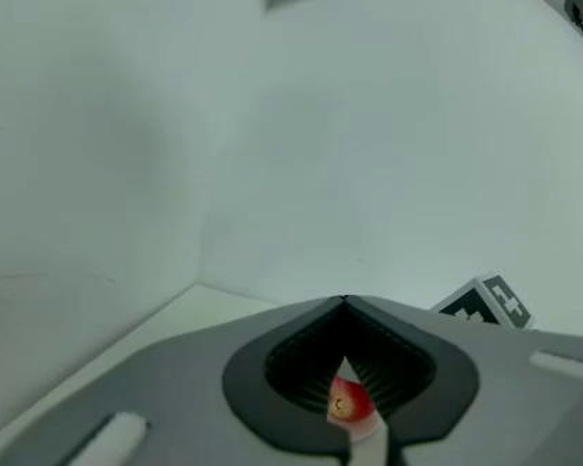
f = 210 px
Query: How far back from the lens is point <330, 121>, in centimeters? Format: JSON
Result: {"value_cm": 46.7}
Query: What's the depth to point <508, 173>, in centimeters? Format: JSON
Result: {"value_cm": 38.0}
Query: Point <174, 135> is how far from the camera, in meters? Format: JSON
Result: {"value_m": 0.373}
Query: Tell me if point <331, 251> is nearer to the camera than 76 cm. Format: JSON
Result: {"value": true}
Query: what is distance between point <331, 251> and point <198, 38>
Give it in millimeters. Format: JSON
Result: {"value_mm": 552}
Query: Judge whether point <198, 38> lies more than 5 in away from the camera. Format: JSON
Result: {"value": true}
